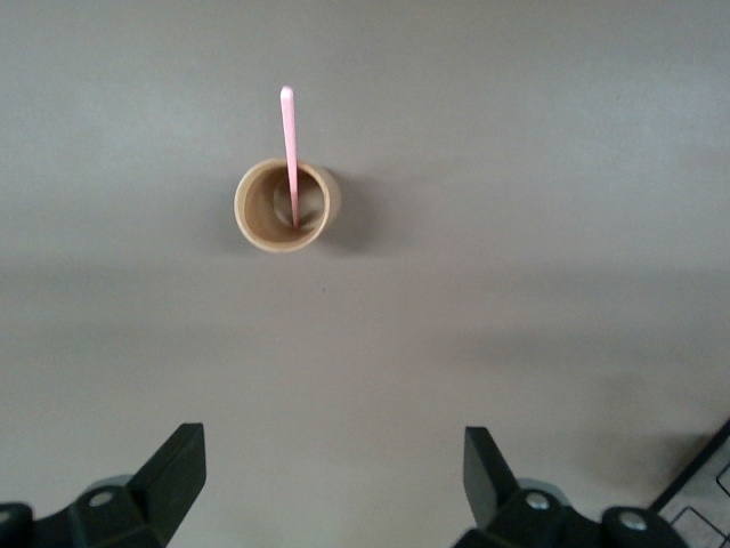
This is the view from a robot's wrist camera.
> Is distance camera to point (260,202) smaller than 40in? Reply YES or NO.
YES.
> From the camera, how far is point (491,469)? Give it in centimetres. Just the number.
11.9
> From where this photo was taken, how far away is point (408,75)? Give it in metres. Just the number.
0.472
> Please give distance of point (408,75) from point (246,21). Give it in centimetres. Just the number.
18.1
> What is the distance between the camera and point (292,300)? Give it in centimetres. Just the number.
53.5
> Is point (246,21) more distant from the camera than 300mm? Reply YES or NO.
YES.
